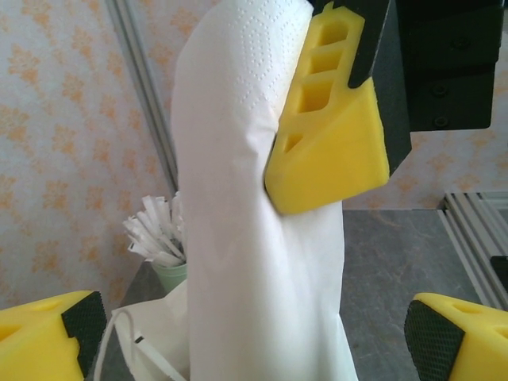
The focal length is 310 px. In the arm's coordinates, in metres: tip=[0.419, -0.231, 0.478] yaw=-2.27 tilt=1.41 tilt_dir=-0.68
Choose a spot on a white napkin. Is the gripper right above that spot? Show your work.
White napkin: at (254, 238)
Where the gripper would land: (254, 306)
Offset right in the image ≈ 0.003 m
Offset up in the image ≈ 0.007 m
Image right, in the arm's axes = (cos(yaw), sin(yaw)) = (cos(-2.27), sin(-2.27)) = (-0.644, -0.765)
Image up, in the arm's axes = (-sin(yaw), cos(yaw)) = (0.765, -0.644)
Move = offset right × image right + offset up × image up = 0.003 × (-0.644, -0.765) + 0.007 × (0.765, -0.644) = (0.003, -0.007) m
New position = tip + move = (0.419, -0.231) + (0.003, -0.007) = (0.422, -0.238) m
Length of the move = √(0.003² + (-0.007)²) = 0.008 m
Lined up (within 0.02 m)? 0.008 < 0.02, so yes
